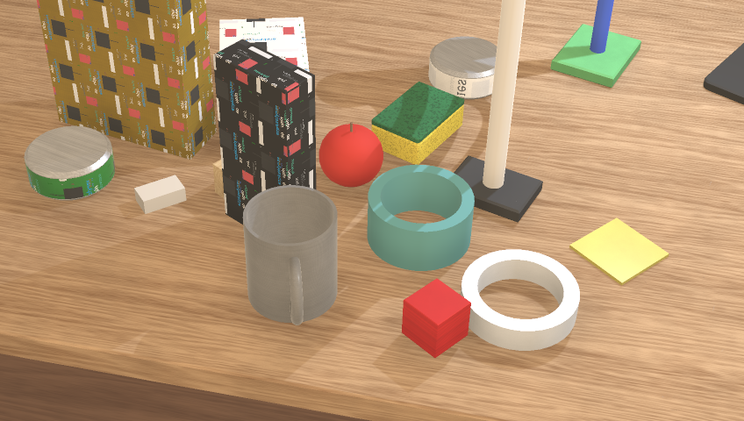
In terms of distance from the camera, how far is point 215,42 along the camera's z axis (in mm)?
1354

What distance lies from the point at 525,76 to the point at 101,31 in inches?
19.01

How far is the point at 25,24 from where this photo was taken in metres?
1.377

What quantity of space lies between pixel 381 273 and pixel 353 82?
12.55 inches

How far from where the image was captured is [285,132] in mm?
980

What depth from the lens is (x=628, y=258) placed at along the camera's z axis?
1.070 meters

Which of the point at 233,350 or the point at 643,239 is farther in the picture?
the point at 643,239

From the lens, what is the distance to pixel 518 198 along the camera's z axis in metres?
1.117

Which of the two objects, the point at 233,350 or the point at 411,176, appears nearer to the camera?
the point at 233,350

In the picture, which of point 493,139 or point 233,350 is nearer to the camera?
point 233,350

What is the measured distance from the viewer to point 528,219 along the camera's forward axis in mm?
1116

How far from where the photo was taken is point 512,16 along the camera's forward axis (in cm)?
100.4

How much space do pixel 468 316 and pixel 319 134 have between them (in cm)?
32.6

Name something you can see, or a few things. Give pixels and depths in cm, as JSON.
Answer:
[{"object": "can", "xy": [69, 163], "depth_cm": 111.1}]

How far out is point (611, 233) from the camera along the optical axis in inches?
43.19

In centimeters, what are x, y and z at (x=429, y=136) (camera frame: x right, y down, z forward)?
(5.9, -7.6, 117.3)

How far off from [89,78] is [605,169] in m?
0.539

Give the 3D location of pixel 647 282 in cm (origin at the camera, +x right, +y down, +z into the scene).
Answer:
(25.3, 6.7, 105.0)
